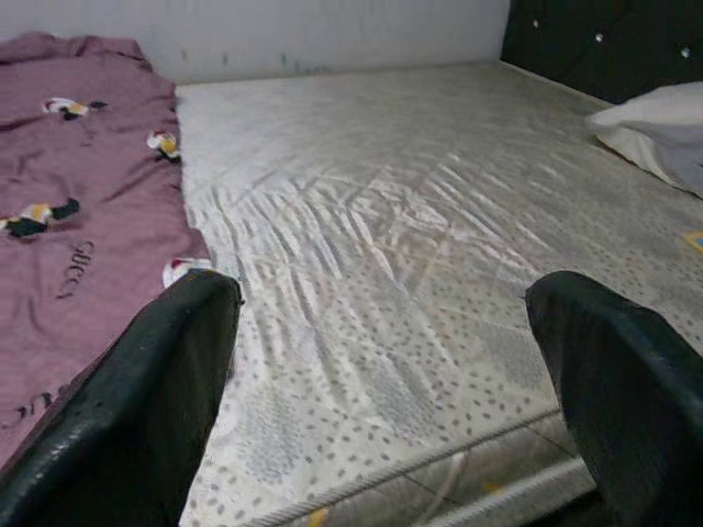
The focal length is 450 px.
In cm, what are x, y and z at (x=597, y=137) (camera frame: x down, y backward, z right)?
(-30.3, -112.0, 61.3)

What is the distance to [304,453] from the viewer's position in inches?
17.33

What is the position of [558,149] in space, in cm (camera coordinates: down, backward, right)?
(-25.7, -105.5, 48.7)

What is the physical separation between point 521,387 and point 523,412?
0.03m

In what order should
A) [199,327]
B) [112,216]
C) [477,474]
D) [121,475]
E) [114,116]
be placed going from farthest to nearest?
[114,116], [112,216], [477,474], [199,327], [121,475]

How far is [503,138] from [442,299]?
636 mm

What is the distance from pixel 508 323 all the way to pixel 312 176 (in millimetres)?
492

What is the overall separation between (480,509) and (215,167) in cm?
76.4

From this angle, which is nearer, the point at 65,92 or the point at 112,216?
the point at 112,216

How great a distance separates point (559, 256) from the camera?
0.71 m

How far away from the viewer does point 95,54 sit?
1186mm

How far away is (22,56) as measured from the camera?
1.12 meters

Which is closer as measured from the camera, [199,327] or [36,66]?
[199,327]

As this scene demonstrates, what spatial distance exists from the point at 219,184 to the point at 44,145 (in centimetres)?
37.9

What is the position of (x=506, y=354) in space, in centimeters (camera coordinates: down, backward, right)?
(11.5, -54.5, 18.9)

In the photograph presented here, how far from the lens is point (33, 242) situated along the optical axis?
2.133 ft

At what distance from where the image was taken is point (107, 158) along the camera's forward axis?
86.8 cm

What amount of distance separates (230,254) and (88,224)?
0.737ft

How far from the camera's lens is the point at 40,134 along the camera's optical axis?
947mm

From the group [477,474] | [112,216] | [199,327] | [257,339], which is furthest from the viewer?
[112,216]

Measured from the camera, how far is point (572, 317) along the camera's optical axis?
0.09 meters

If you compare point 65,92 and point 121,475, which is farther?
point 65,92

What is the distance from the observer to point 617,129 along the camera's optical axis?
1008 mm
